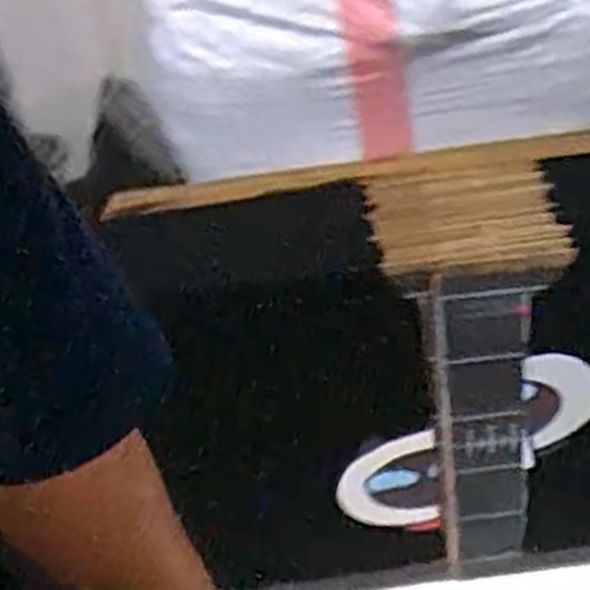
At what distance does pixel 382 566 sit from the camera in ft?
4.512

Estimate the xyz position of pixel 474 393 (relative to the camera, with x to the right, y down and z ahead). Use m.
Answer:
(0.225, 0.122, 1.136)

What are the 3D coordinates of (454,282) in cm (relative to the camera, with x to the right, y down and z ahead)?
(18.2, -1.4, 103.1)

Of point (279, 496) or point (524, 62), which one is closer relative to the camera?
point (524, 62)

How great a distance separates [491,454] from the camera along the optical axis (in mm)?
1200

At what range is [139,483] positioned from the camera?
0.487m

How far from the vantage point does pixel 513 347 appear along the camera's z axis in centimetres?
108.7

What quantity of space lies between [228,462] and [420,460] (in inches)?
10.76

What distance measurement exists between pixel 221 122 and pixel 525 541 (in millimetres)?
772

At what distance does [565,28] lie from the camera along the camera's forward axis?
103.0 centimetres

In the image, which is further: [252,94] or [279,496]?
[279,496]

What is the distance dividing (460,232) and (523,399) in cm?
24.4

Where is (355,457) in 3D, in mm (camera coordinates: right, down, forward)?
(82, 213, 1219)

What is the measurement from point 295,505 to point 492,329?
1.375 ft

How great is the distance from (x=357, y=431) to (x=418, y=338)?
0.186m

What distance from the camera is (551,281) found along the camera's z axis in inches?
39.74

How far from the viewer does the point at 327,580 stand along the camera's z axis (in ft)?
4.515

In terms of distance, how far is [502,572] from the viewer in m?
1.377

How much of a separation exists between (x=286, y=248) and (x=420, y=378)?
0.231 m

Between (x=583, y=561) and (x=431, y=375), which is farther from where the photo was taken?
(x=583, y=561)

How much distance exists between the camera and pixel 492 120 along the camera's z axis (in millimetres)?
1121
